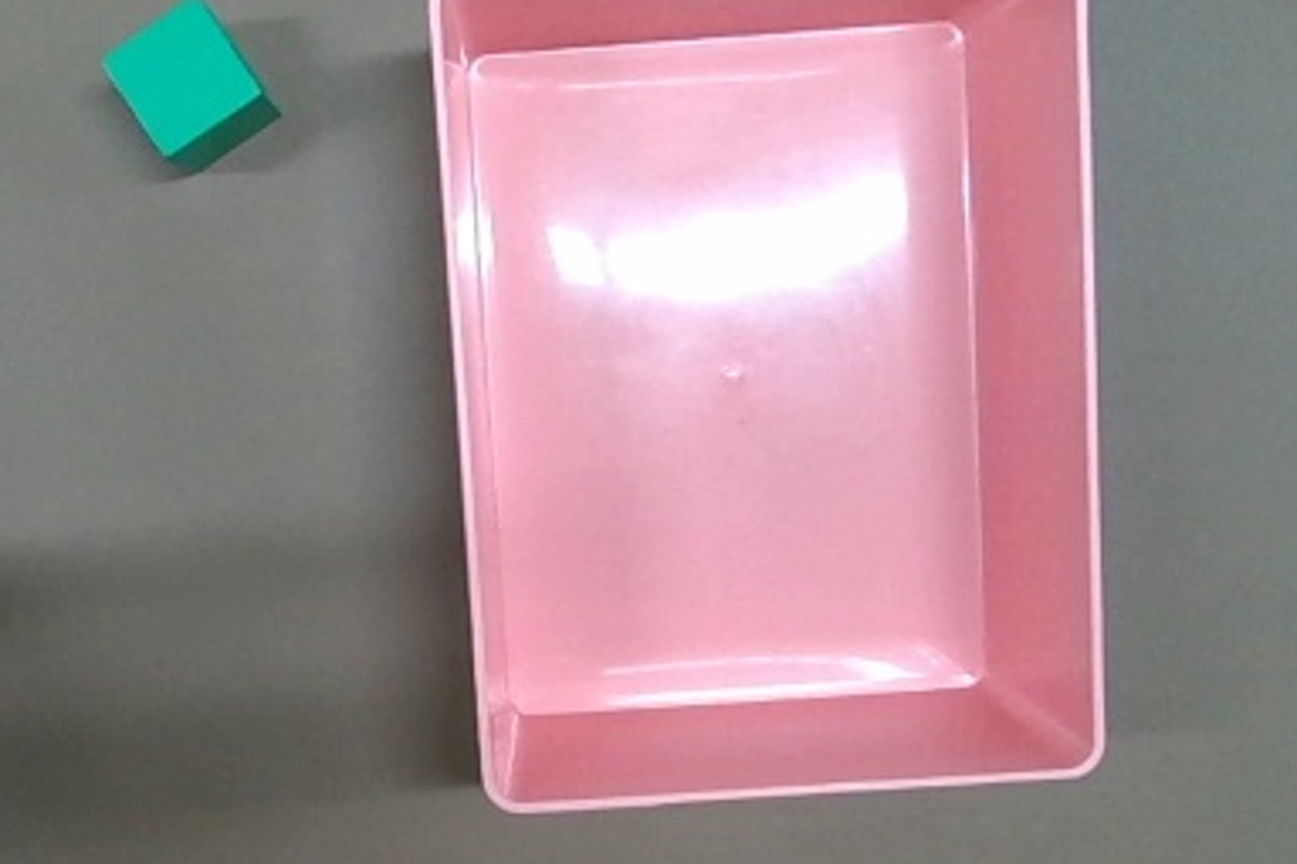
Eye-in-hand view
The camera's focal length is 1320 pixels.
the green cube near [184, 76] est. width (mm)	48
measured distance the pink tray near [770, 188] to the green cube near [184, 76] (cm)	25.3
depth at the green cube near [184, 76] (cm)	53.2
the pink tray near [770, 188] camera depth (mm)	574
